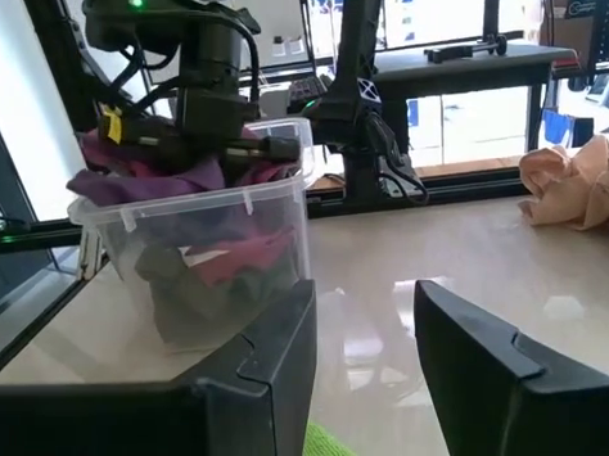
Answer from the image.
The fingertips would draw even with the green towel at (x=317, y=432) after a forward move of 110 mm.
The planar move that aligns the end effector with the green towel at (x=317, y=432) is 18 mm to the left and 165 mm down.
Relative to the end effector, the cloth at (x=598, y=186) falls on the right.
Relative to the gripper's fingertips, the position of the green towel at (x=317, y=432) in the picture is lower.
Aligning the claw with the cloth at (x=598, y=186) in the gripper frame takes 269 mm to the right and 57 mm down.
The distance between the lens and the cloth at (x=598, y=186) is 431 mm.
